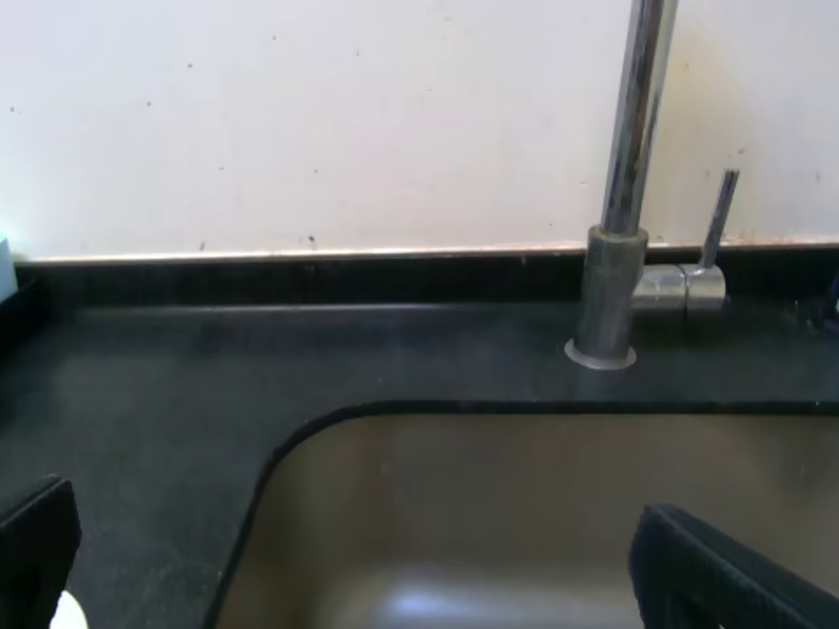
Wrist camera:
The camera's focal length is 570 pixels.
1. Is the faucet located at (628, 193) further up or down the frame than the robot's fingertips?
Up
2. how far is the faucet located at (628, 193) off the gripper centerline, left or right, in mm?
167 mm right
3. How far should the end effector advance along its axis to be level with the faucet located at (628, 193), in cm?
Roughly 28.6 cm
